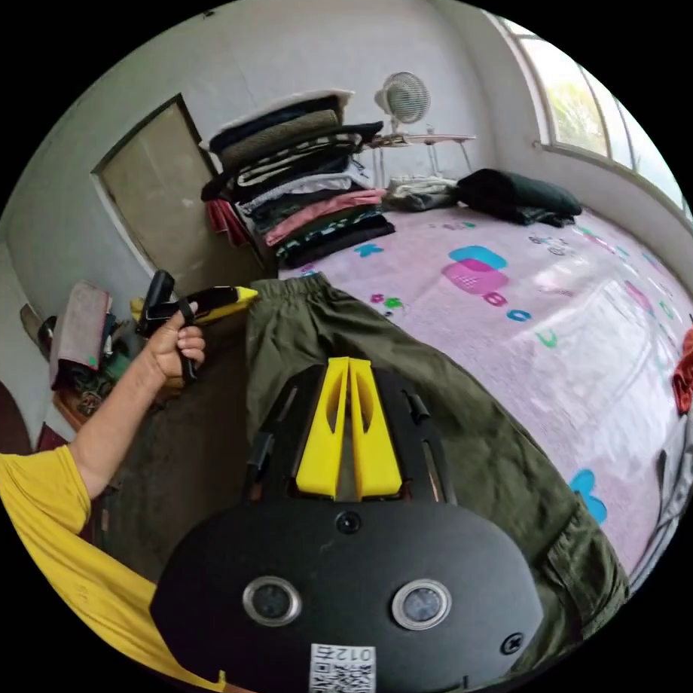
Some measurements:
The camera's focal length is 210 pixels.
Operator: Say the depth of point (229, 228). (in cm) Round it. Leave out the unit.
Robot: 132
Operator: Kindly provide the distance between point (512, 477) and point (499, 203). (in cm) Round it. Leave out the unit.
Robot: 91
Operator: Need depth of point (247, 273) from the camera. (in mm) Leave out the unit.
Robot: 1652
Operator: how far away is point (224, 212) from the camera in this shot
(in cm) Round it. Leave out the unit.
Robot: 124
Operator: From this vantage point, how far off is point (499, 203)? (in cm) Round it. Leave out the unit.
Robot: 58
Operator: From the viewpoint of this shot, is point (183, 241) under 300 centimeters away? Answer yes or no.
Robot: Yes
